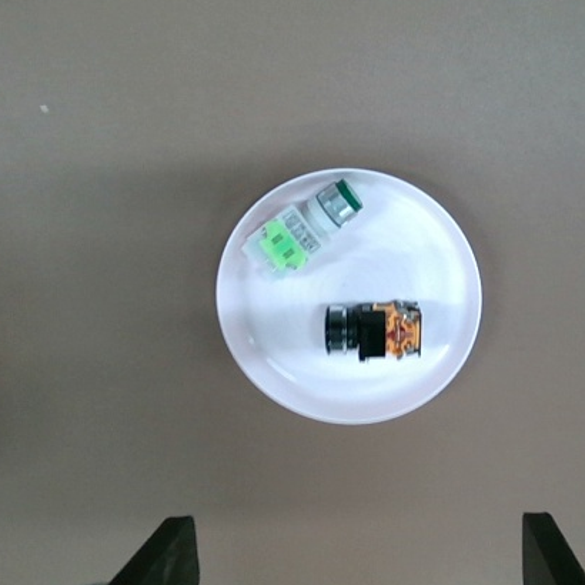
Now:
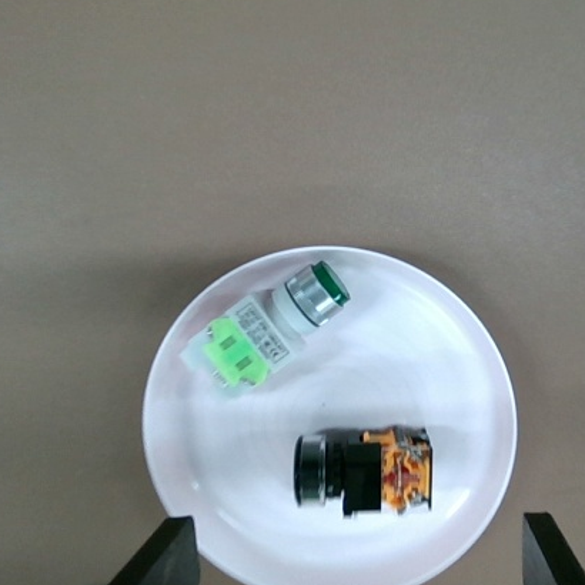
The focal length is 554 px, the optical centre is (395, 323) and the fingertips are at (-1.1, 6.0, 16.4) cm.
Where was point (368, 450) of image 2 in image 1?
[376, 315]
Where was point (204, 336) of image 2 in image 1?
[260, 234]
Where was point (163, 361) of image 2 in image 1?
[229, 253]
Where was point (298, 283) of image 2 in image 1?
[326, 195]
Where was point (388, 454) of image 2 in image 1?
[390, 318]
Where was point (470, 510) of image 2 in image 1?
[448, 359]
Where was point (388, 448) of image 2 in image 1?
[390, 314]
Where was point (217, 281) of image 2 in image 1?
[267, 195]
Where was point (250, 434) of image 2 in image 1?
[291, 305]
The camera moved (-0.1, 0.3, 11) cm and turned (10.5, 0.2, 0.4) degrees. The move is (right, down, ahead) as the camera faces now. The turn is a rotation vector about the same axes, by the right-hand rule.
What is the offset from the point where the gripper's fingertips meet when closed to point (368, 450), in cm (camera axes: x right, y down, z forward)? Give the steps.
Same point in image 1: (376, 315)
Lens distortion: small
Without the rotation = (376, 315) rotated by (-10.5, -0.2, -0.4) degrees = (374, 418)
Disparity in y = 418 - 450 = -32 px
Pixels from centre = 418 - 323 = 95 px
Depth = (focal length × move down - pixels from centre × move ahead) / disparity = (554 × 0.3 - 95 × 11) / (-32) = (166.2 - 1045) / (-32) = -878.8 / (-32) = 27.5 cm
Right of the camera = (x - centre x) × depth / focal length = (368 - 395) × 27.5 / 554 = -1.3 cm
Down from the camera = (y - centre y) × depth / focal length = (450 - 323) × 27.5 / 554 = 6.3 cm
From the fingertips = (right, down, depth) - fingertips = (-1.3, 6.3, 27.5) - (-1.1, 6.0, 16.4) = (-0.2, 0.3, 11.1) cm
If I closed now, would that point be between the fingertips? no
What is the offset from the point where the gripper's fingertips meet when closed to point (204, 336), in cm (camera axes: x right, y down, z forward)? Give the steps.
Same point in image 1: (260, 234)
Lens distortion: small
Without the rotation = (260, 234) rotated by (-10.5, -0.2, -0.4) degrees = (259, 337)
Disparity in x = 259 - 204 = 55 px
Pixels from centre = 259 - 395 = -136 px
Depth = (focal length × move right - pixels from centre × move ahead) / disparity = (554 × (-0.1) - (-136) × 11) / 55 = (-55.4 - (-1496)) / 55 = 1440.6 / 55 = 26.2 cm
Right of the camera = (x - centre x) × depth / focal length = (204 - 395) × 26.2 / 554 = -9.0 cm
Down from the camera = (y - centre y) × depth / focal length = (336 - 323) × 26.2 / 554 = 0.6 cm
From the fingertips = (right, down, depth) - fingertips = (-9.0, 0.6, 26.2) - (-1.1, 6.0, 16.4) = (-7.9, -5.4, 9.8) cm
If I closed now, would that point be between the fingertips? no
